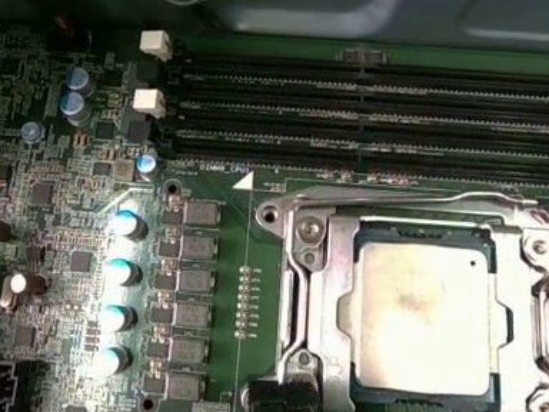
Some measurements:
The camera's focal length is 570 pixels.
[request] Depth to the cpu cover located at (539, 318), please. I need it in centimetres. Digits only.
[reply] 17.3
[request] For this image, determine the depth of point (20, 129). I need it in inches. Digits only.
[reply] 7.3
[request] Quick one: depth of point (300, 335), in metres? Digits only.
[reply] 0.171
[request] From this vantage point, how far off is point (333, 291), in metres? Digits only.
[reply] 0.172
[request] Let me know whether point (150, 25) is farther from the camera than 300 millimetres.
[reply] nope
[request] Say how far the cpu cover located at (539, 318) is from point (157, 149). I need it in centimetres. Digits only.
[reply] 12.5
